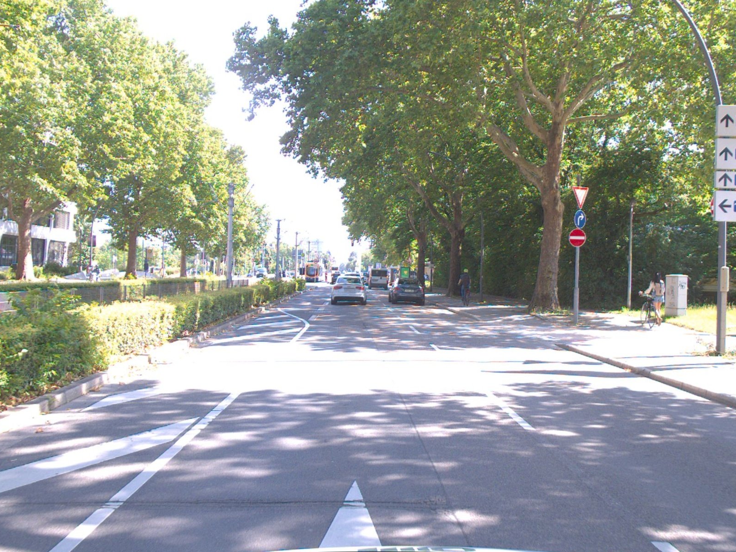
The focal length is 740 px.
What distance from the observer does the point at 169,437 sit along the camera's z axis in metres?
7.02

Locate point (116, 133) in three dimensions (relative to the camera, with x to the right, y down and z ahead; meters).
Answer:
(-16.73, -9.03, 49.52)

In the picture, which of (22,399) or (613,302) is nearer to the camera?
(22,399)

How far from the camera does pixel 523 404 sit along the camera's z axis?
926 centimetres

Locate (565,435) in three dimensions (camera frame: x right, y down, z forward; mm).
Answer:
(1978, 1522, 7413)

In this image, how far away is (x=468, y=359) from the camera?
14282mm

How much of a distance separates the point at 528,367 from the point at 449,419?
5469 mm

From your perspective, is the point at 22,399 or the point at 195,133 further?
the point at 195,133

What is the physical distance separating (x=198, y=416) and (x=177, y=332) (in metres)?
8.38

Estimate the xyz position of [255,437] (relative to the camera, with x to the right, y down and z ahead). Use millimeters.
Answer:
(-1069, 1458, 7078)

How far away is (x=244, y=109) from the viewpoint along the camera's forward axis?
102 feet

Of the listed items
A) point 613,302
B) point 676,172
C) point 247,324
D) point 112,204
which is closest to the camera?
point 247,324

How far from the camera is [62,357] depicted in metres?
9.39

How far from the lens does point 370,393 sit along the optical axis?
970 cm

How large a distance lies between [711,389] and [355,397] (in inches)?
206

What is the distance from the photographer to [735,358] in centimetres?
1451

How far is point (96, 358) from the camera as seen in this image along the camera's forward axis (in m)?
10.7

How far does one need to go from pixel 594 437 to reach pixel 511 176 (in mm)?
33191

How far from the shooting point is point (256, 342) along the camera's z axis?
682 inches

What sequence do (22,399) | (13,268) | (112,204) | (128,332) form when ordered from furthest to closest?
(112,204) > (13,268) > (128,332) > (22,399)

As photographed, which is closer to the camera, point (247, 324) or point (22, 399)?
point (22, 399)

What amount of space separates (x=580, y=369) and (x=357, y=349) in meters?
4.57

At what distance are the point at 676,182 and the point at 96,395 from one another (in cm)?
2551
